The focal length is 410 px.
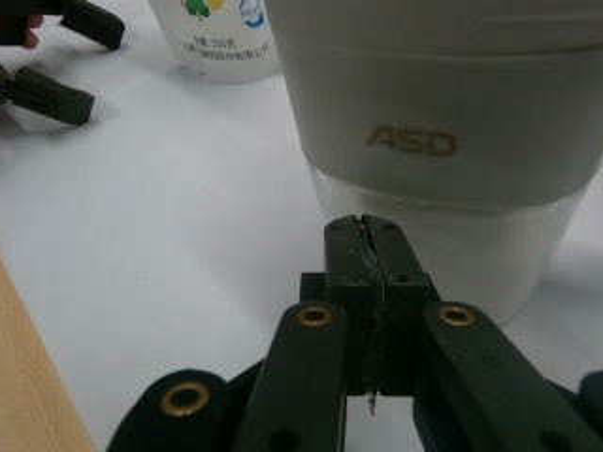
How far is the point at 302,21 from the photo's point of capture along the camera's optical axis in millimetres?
72

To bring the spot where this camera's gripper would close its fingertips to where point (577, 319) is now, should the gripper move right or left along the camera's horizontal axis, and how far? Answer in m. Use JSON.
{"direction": "right", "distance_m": 0.078}

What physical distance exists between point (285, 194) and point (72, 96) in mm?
156

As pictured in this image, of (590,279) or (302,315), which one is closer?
(302,315)

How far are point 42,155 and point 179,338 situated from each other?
0.560 feet

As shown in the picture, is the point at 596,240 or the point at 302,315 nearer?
the point at 302,315

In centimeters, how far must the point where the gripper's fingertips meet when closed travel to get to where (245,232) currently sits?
8.6

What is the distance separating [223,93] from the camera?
0.259m

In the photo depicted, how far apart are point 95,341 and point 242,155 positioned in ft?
0.365

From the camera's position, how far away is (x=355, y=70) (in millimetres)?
72

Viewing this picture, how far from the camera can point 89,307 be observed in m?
0.181

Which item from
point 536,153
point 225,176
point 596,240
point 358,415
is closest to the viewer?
point 536,153

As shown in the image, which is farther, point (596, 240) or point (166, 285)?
point (166, 285)

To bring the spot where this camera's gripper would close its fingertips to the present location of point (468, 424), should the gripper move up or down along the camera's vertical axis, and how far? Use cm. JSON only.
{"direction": "down", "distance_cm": 1.8}

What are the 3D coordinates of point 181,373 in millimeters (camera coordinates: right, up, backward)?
(-18, -23, -63)

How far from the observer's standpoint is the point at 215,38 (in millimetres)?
240

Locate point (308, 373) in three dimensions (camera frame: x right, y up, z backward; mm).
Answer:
(1, -22, -59)

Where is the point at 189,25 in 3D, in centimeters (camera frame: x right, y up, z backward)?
(-6.5, 11.7, -24.2)

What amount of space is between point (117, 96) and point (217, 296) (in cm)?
18.4

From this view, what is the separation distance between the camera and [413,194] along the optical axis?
0.288 ft

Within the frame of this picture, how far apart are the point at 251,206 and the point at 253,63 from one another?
0.104 meters

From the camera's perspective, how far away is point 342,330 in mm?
69

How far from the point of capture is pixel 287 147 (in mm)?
216

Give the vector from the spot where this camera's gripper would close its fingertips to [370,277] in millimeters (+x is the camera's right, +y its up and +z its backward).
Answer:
(-1, -2, 30)

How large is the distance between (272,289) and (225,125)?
11.6 centimetres

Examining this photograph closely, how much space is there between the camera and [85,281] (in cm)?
19.0

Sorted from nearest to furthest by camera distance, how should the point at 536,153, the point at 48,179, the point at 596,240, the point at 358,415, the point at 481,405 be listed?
1. the point at 481,405
2. the point at 536,153
3. the point at 358,415
4. the point at 596,240
5. the point at 48,179
